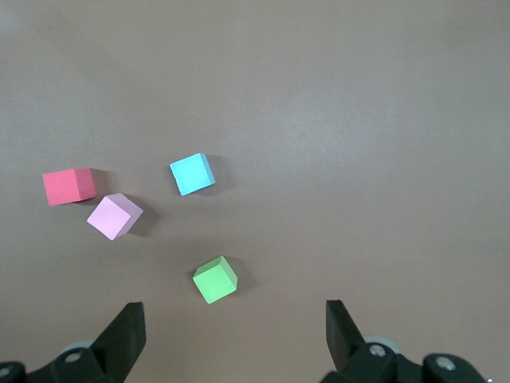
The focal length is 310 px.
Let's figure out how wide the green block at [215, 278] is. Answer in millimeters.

73 millimeters

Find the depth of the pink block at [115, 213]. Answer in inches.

21.9 inches

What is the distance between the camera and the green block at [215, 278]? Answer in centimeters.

57.2 centimeters

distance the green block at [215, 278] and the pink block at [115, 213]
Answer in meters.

0.217 meters

